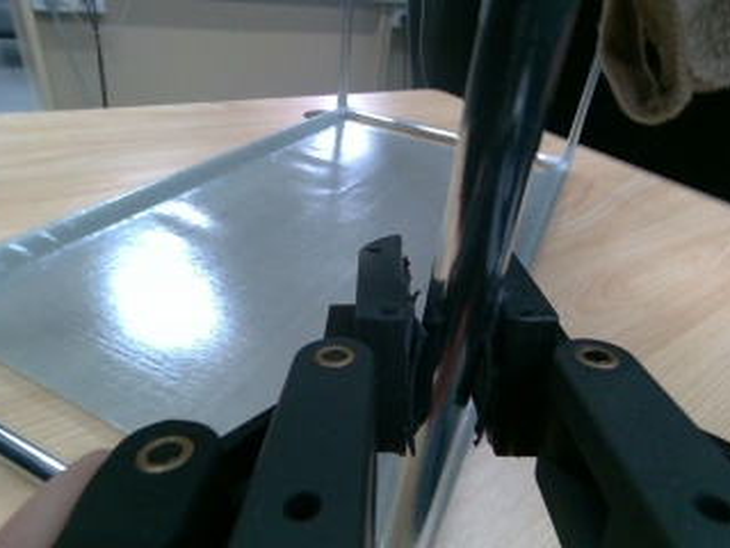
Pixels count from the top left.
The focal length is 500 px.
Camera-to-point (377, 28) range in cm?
187.7

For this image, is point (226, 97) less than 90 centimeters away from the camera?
no

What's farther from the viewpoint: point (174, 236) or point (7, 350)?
point (174, 236)

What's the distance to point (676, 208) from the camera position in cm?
44.7

